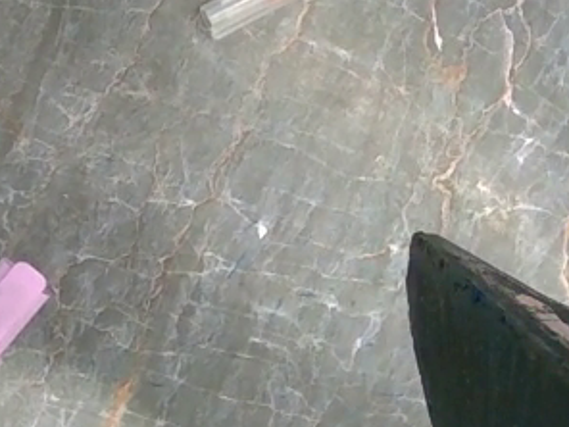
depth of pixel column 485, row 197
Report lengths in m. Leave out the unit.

0.375

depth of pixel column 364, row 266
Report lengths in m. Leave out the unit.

0.362

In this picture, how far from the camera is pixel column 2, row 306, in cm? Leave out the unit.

30.3

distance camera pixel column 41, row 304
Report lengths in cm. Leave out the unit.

31.9

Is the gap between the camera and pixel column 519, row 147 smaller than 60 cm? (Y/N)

Y

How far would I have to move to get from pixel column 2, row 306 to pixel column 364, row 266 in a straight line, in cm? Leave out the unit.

15.0

